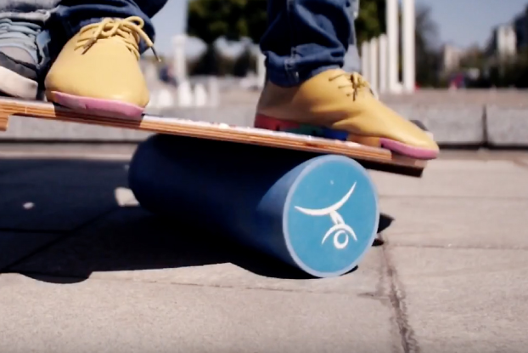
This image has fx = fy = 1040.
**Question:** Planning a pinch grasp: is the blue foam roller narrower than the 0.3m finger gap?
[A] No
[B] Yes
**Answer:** [B] Yes

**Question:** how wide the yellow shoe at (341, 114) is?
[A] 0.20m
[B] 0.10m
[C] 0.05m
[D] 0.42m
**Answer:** [B] 0.10m

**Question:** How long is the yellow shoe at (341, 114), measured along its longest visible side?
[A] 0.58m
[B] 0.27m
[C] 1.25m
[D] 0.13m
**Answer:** [B] 0.27m

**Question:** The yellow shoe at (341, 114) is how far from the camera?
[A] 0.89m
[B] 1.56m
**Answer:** [B] 1.56m

